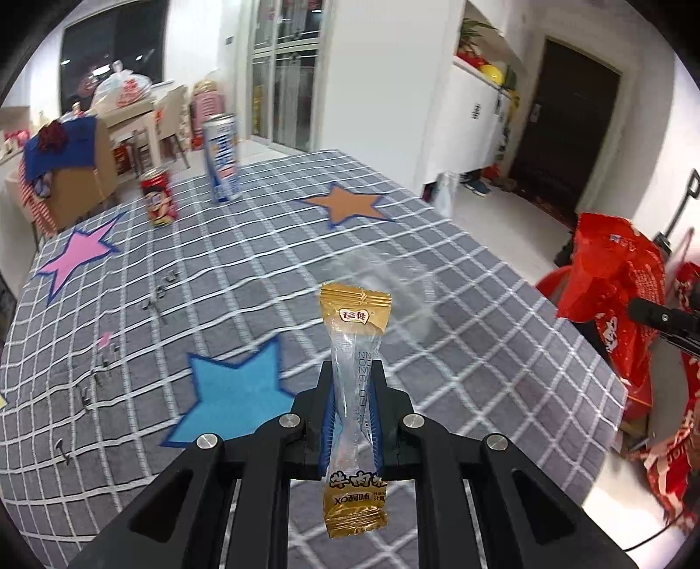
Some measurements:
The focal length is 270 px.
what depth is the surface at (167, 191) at 12.1 in
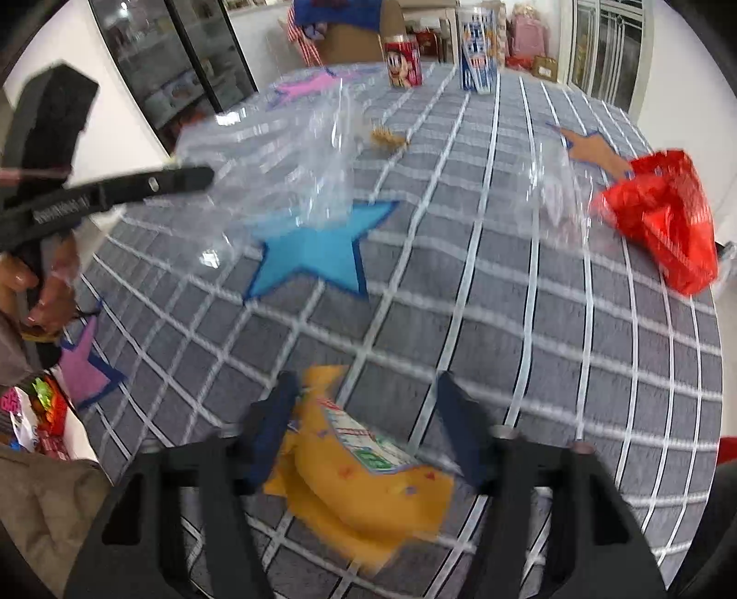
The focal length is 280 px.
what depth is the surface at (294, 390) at 4.0 in
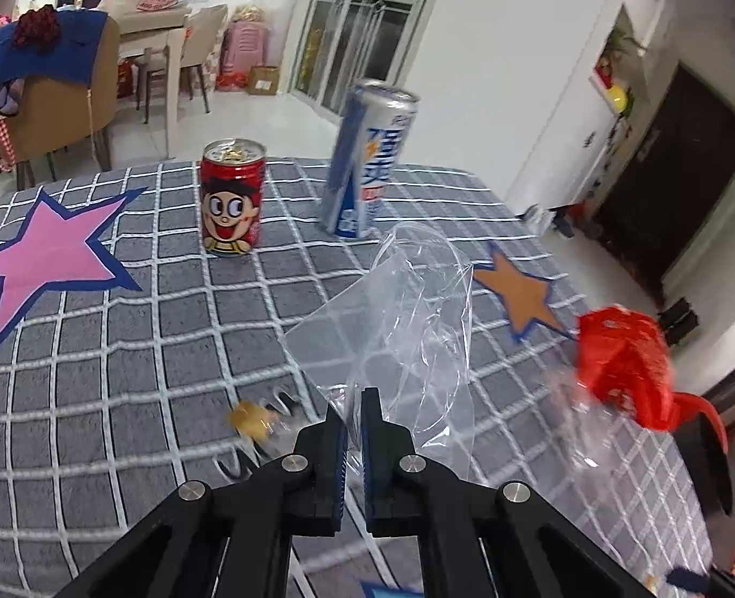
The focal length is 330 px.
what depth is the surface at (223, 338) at 8.1 in
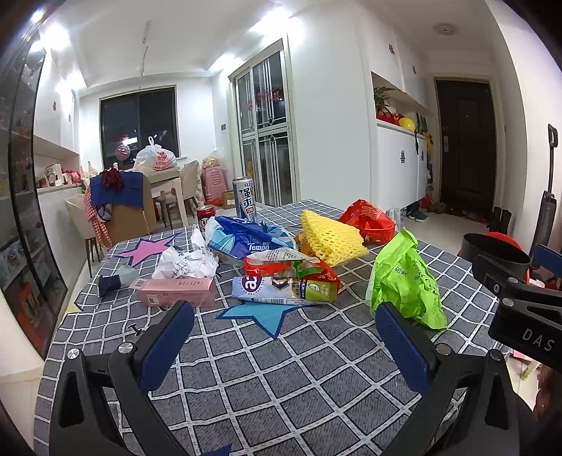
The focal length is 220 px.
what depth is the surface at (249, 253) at 14.9 in
